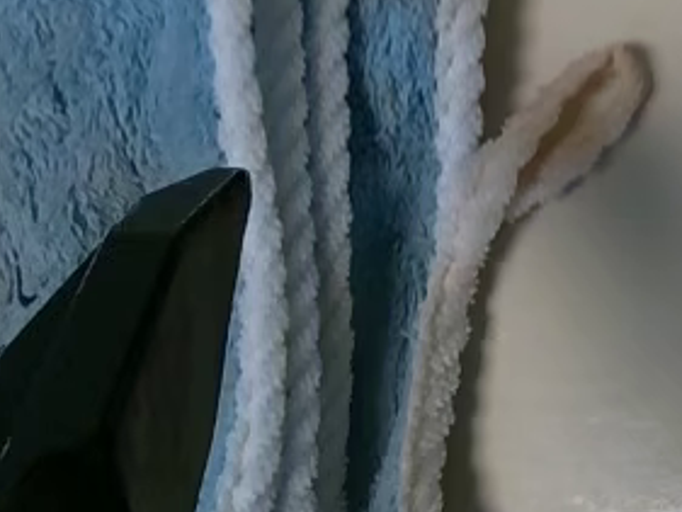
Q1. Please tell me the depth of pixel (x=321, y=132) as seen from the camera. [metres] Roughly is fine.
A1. 0.16 metres.

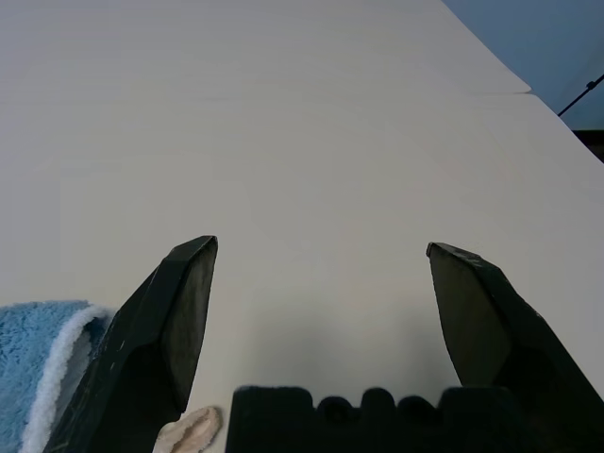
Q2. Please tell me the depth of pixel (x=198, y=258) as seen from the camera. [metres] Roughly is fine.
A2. 0.10 metres.

